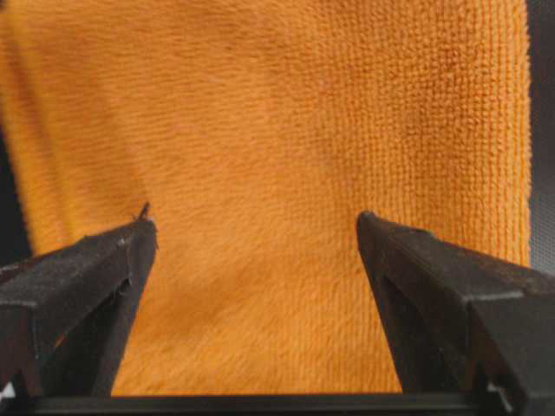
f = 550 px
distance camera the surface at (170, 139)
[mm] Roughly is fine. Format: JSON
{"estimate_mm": 195}
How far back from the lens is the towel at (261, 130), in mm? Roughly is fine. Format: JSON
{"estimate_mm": 195}
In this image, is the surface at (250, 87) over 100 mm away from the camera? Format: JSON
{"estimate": true}
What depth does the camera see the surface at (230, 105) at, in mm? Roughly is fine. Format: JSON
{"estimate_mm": 192}
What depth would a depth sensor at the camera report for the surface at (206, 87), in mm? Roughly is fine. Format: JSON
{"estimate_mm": 190}
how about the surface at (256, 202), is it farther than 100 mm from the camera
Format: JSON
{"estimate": true}
